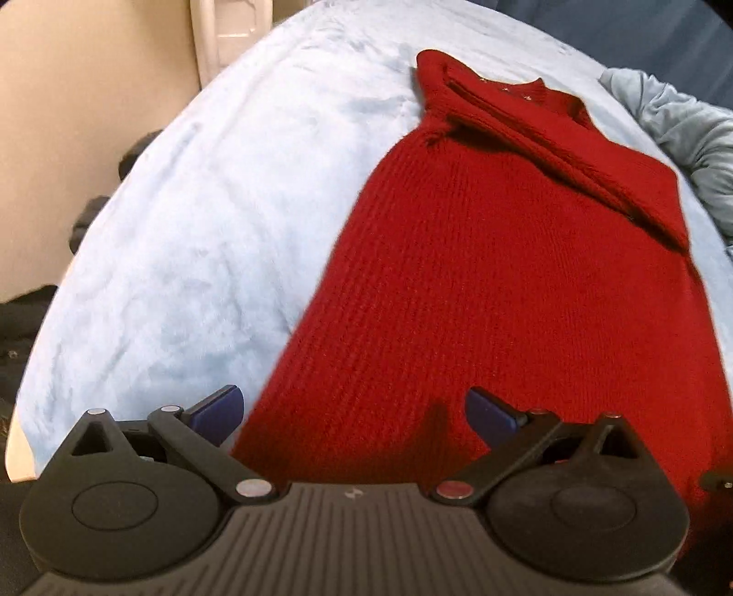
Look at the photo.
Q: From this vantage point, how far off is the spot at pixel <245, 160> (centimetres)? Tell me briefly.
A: Approximately 25.1 cm.
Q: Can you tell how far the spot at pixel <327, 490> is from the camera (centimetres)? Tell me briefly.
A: Estimated at 6.1 cm.
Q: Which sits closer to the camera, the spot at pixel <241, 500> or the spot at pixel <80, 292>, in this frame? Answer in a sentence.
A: That's the spot at pixel <241, 500>.
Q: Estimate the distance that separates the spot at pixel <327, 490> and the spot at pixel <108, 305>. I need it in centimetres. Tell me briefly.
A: Estimated: 19.8 cm.
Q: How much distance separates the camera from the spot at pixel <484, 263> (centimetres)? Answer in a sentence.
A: I'd estimate 22.5 cm.
